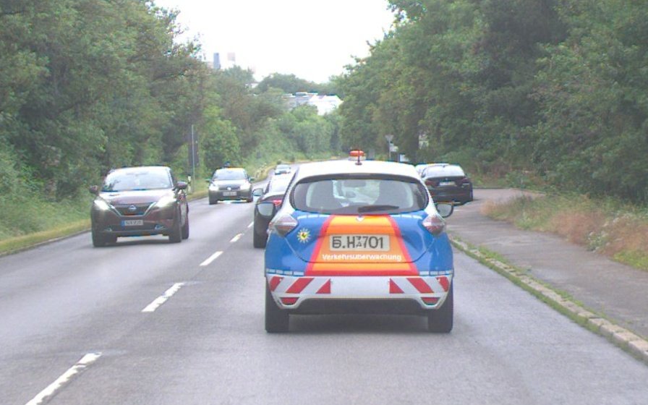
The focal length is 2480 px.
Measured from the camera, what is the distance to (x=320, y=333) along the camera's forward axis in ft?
71.7

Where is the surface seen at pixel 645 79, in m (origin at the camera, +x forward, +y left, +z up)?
(44.83, -5.83, 2.21)

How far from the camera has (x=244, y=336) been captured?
21.6 meters

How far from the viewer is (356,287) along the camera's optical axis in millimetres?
21111

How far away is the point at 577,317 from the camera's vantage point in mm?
24359

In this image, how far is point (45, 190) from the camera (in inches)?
3066

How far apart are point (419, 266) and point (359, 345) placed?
88cm

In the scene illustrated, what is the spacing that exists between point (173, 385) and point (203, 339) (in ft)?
12.7

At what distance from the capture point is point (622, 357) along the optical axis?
19.5 m

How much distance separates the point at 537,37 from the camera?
64.5 m

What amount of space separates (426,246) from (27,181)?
54.7m

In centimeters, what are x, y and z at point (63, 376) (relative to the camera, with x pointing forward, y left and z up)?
(1792, 188, -125)

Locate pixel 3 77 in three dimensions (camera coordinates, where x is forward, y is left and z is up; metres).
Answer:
(67.33, 8.68, 3.36)

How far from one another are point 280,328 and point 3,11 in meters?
32.9

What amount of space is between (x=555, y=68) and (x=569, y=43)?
1874 millimetres

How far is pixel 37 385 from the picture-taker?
17271 mm

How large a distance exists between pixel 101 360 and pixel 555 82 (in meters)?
40.3

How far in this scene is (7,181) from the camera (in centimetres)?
6537
